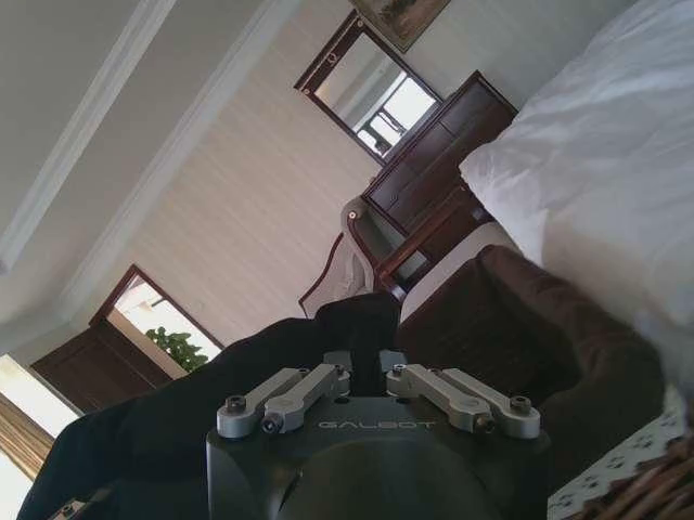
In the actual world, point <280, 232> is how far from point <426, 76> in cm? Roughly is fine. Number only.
176
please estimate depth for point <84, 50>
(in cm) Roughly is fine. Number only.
236
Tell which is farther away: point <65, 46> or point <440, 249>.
point <440, 249>
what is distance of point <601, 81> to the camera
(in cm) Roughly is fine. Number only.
80
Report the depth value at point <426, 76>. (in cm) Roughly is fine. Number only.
329
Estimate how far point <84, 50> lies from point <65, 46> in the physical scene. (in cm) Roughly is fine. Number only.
12
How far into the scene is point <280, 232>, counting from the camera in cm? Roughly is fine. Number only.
378
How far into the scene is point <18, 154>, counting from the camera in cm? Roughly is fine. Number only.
255
